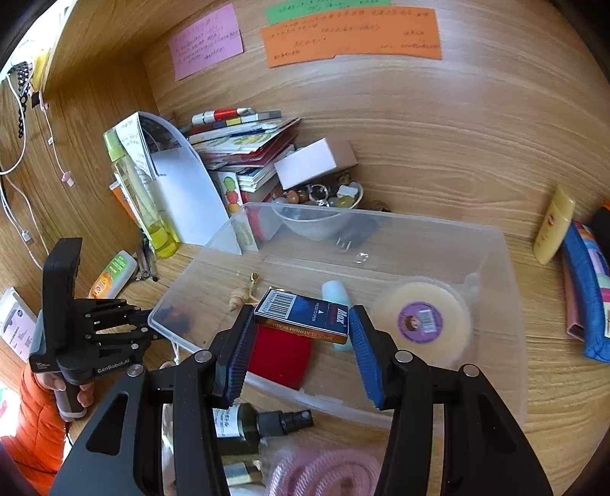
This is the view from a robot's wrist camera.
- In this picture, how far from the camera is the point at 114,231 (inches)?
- The depth is 12.6 inches.
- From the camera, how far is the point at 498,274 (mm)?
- Its depth is about 137 millimetres.
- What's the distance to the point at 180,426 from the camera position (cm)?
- Around 4.4 centimetres.
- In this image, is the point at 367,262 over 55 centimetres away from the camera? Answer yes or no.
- no
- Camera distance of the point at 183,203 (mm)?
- The camera is 287 millimetres from the point at 183,203.
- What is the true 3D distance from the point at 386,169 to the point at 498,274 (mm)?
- I'd say 188 millimetres.
